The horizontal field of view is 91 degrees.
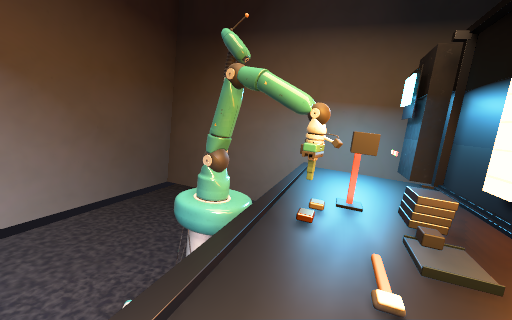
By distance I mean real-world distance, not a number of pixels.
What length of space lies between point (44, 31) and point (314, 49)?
2.97 metres

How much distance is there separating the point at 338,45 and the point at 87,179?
354.0cm

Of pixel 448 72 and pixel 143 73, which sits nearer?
pixel 448 72

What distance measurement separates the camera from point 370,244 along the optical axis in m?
0.83

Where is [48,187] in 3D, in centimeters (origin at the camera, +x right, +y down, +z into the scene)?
(-212.2, 28.1, 259.2)

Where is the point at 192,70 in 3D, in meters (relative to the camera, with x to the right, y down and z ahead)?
(-1.013, -1.428, 4.042)

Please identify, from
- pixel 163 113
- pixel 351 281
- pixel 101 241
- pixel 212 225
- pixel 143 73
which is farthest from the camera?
pixel 163 113

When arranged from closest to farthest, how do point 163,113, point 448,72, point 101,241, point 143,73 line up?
point 448,72
point 101,241
point 143,73
point 163,113

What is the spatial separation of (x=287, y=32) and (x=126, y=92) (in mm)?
2316

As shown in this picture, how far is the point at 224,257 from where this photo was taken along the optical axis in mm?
649

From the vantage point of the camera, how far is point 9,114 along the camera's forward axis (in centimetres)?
219.6

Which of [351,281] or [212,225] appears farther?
[212,225]

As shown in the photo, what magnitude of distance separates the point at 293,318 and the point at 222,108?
2.664ft

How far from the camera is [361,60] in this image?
10.683 feet

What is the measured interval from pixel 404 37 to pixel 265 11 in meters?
1.85

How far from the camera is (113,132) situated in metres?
3.23

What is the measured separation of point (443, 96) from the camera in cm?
206.3

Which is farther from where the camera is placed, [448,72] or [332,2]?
[332,2]

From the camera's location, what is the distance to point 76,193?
288.7 centimetres

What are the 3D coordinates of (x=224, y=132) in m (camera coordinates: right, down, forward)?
(-0.136, -0.119, 1.096)

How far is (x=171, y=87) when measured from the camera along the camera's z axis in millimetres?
4141

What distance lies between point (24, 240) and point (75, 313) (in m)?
1.15

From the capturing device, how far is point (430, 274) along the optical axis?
66.8 cm
